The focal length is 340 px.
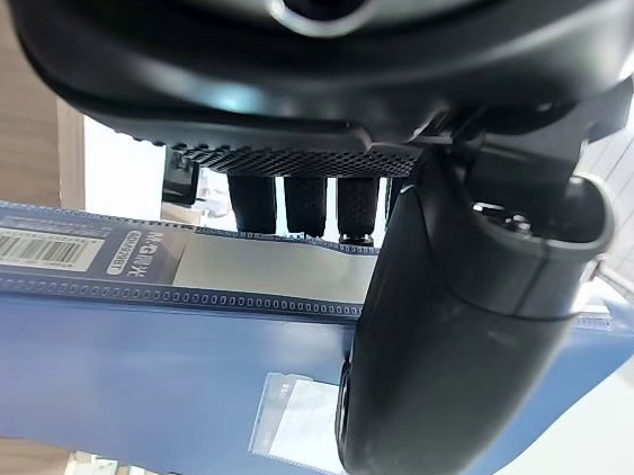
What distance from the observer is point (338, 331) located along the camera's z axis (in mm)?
94

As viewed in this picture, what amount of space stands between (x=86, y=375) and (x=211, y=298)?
53 millimetres

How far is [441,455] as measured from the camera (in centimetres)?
7.4

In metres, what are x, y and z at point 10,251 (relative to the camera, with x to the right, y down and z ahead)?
(-0.090, 0.004, 0.108)

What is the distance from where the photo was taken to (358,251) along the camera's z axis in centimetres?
11.0

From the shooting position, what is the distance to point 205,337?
102 mm

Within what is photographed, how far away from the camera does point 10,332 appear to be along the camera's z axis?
0.359 ft

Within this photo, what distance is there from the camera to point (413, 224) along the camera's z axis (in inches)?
2.39

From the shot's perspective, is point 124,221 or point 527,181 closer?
point 527,181

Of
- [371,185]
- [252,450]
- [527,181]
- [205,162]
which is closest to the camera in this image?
[527,181]

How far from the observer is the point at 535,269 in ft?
0.16

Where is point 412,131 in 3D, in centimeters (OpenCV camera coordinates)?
(1.7, -1.9, 6.0)

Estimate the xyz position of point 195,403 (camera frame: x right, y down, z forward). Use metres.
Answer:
(-0.041, 0.056, 0.119)

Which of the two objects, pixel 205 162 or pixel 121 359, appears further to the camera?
pixel 121 359

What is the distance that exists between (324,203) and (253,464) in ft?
0.38

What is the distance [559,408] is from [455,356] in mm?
91

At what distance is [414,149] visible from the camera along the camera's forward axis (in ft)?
0.22

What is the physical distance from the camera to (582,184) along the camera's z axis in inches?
2.26

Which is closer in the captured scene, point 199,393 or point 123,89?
point 123,89

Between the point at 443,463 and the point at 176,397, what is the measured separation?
0.09 metres

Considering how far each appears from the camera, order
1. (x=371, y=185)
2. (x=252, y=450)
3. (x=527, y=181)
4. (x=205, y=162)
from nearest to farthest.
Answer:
(x=527, y=181) < (x=205, y=162) < (x=371, y=185) < (x=252, y=450)

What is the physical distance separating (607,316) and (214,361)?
0.12 m

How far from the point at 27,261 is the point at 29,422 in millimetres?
69
